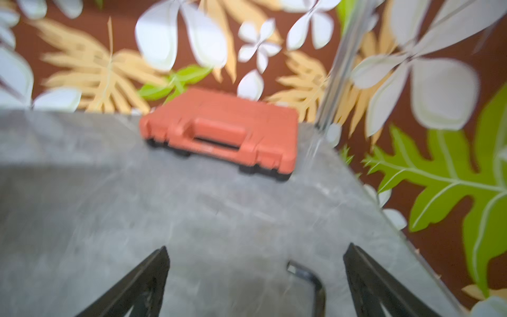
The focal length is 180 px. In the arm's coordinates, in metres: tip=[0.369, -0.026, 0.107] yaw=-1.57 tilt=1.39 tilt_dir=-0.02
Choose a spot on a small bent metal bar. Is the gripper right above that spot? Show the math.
Small bent metal bar: pixel (304, 274)
Spot straight below the gripper: below the image
Offset right in the image ≈ 0.068 m
Offset up in the image ≈ 0.036 m
Image right, in the arm's axes = (cos(yaw), sin(yaw)) = (cos(-1.57), sin(-1.57)) = (0.001, -1.000)
Image up, in the arm's axes = (-sin(yaw), cos(yaw)) = (1.000, 0.001)
Move = offset right · image right + offset up · image up = 0.068 · (0.001, -1.000) + 0.036 · (1.000, 0.001) = (0.036, -0.068) m
Target = tip + move = (0.369, -0.026) + (0.036, -0.068) = (0.405, -0.094) m
Distance to move = √(0.036² + (-0.068)²) = 0.077 m
Lined up (within 0.02 m)? 0.077 ≥ 0.02, so no
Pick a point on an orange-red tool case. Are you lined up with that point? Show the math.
Orange-red tool case: pixel (219, 131)
Spot straight below the gripper: below the image
Offset right in the image ≈ -0.052 m
Offset up in the image ≈ 0.221 m
Image right, in the arm's axes = (cos(yaw), sin(yaw)) = (cos(-1.57), sin(-1.57)) = (0.001, -1.000)
Image up, in the arm's axes = (-sin(yaw), cos(yaw)) = (1.000, 0.001)
Move = offset right · image right + offset up · image up = -0.052 · (0.001, -1.000) + 0.221 · (1.000, 0.001) = (0.221, 0.052) m
Target = tip + move = (0.369, -0.026) + (0.221, 0.052) = (0.590, 0.026) m
Distance to move = √(0.221² + 0.052²) = 0.227 m
Lined up (within 0.02 m)? 0.227 ≥ 0.02, so no
